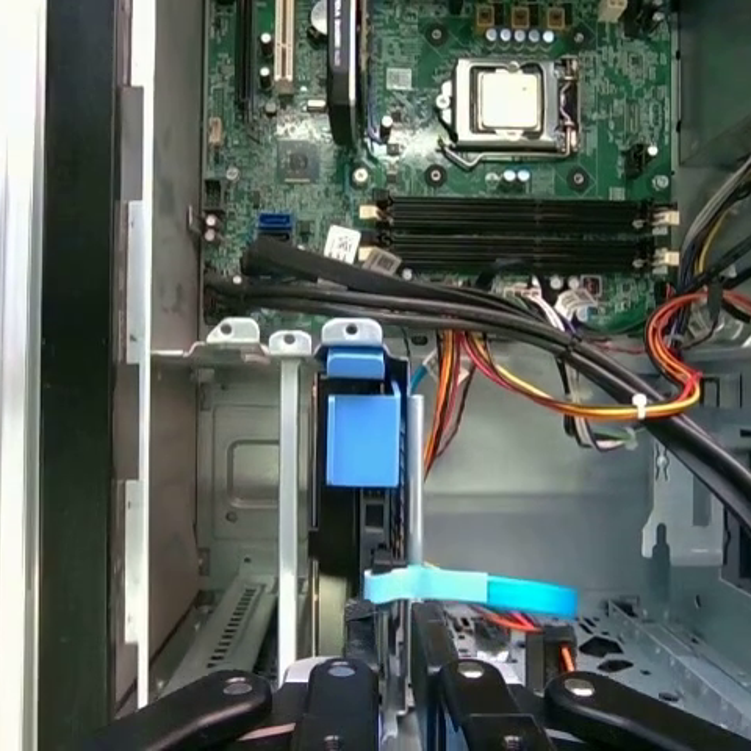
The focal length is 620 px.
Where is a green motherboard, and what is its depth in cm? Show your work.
Pixel: (273, 155)
Edges: (205, 136), (670, 136)
Size in the image = 670 - 205 = 465 px
Physical size: about 24.5 cm
Distance = focal length * physical size / size in the image = 620 * 24.5 / 465 = 32.7 cm
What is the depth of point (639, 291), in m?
0.325
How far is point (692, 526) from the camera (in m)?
0.280
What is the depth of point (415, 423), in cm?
19.1
